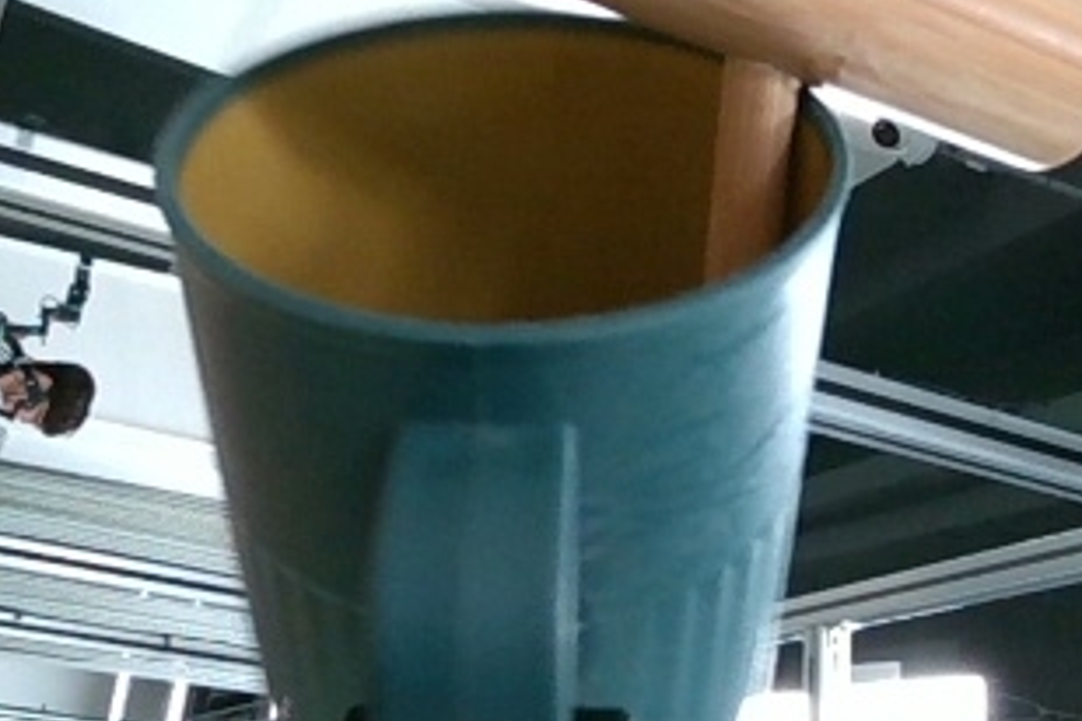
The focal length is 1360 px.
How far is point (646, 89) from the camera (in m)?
0.180
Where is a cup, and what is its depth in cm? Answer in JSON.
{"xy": [509, 439], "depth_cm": 12.5}
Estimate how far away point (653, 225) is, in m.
0.187
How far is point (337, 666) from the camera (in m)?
0.160
